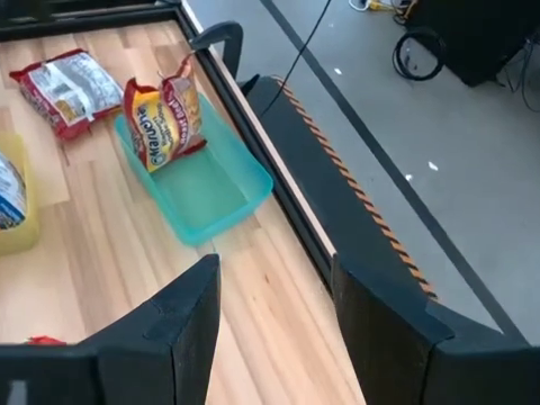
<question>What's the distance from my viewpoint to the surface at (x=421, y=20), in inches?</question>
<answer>Approximately 88.8 in</answer>
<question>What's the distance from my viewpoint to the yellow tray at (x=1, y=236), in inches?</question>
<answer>Approximately 13.6 in</answer>
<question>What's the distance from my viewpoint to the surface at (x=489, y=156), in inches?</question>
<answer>Approximately 77.2 in</answer>
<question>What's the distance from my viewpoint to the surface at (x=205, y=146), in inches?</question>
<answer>Approximately 20.8 in</answer>
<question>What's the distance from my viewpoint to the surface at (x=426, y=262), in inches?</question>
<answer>Approximately 60.3 in</answer>
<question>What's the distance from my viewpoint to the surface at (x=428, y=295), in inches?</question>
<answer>Approximately 55.9 in</answer>
